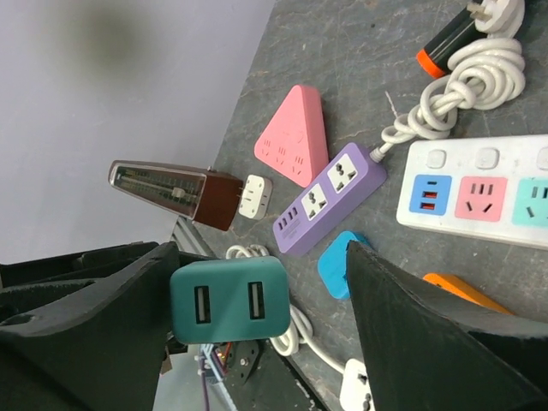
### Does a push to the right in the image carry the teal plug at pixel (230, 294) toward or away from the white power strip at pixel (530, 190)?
Toward

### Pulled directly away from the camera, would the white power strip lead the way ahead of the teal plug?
Yes

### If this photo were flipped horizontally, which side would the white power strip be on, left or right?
Left

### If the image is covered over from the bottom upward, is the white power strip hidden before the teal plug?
No

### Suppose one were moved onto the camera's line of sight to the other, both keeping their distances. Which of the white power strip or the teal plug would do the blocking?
The teal plug

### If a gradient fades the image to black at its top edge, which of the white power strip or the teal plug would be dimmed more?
The white power strip

